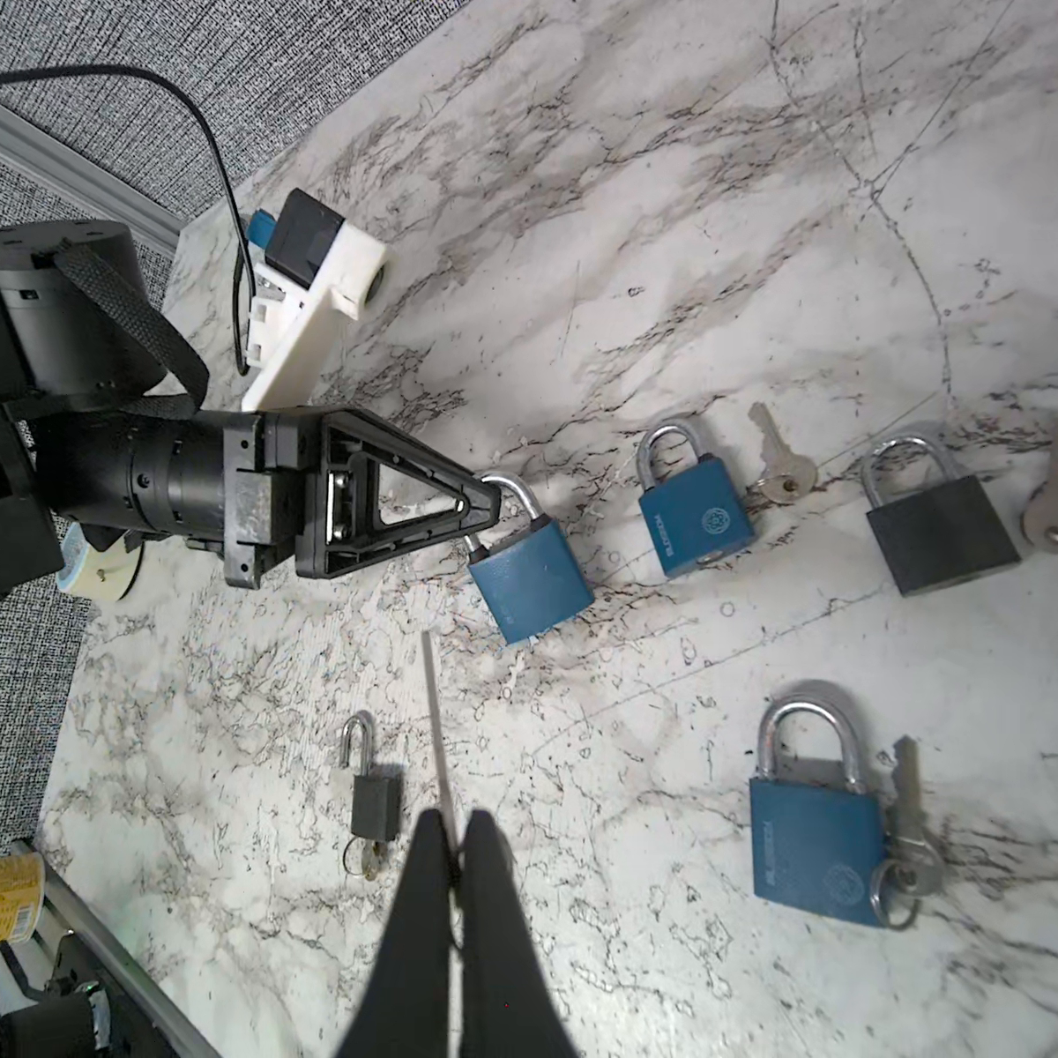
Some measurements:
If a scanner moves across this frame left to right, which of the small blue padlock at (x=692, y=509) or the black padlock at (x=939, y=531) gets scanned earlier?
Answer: the small blue padlock
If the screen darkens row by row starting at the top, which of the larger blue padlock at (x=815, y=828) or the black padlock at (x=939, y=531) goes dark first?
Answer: the black padlock
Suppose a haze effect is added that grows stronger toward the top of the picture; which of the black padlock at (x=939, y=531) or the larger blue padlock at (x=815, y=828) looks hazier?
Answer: the black padlock
